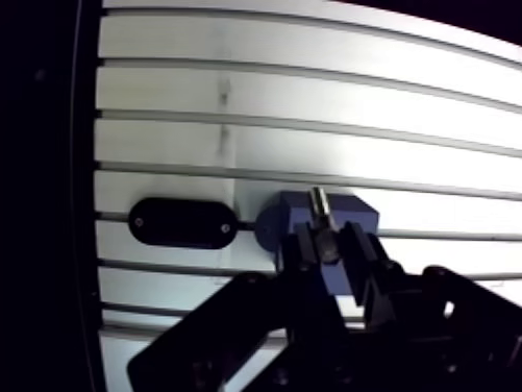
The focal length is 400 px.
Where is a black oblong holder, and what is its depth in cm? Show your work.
Location: (171, 222)
Edge pixels: (128, 219), (237, 227)
Size in pixels = sqrt((237 - 128)**2 + (227 - 219)**2) = 109 px
Actual size ~ 10.4 cm
Distance from the camera = focal length * actual size / size in pixels = 400 * 10.4 / 109 = 38.2 cm
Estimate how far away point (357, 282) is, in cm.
14.8
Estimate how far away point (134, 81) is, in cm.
34.8
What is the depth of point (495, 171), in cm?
38.6
